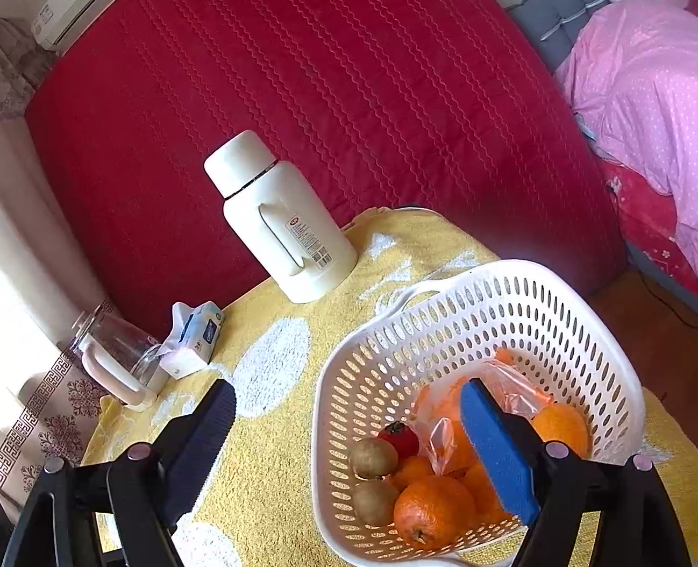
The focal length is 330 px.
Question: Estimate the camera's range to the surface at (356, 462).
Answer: Roughly 16.5 cm.

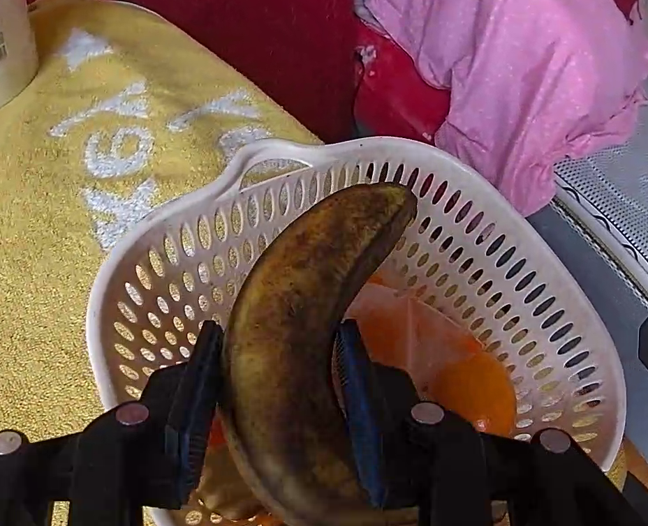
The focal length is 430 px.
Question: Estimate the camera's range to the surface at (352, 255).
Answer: Roughly 12.1 cm.

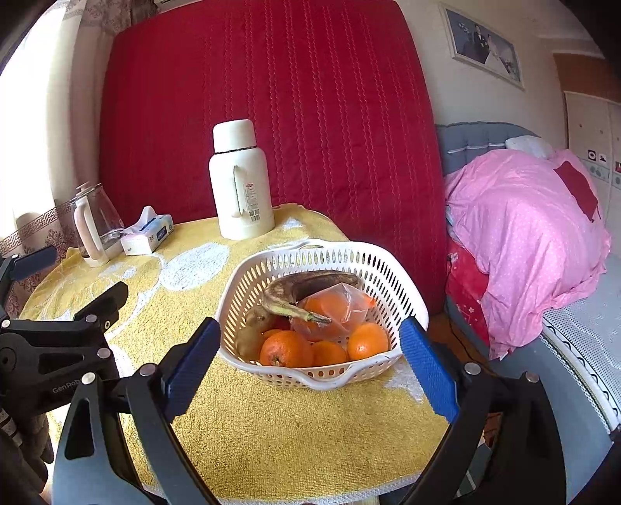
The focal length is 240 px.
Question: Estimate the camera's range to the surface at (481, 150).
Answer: Roughly 116.8 cm.

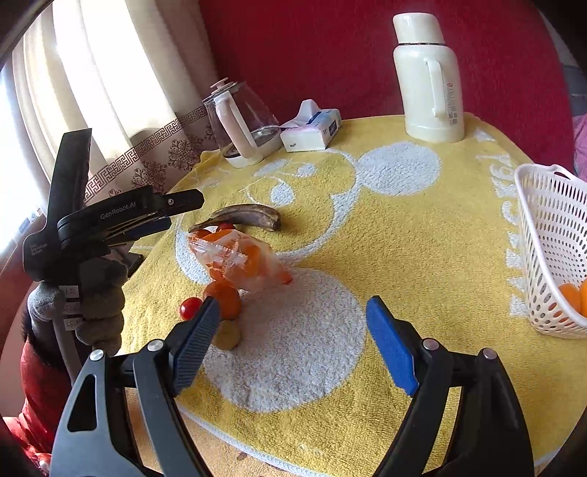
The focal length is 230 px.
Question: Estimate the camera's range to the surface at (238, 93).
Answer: Roughly 39.5 cm.

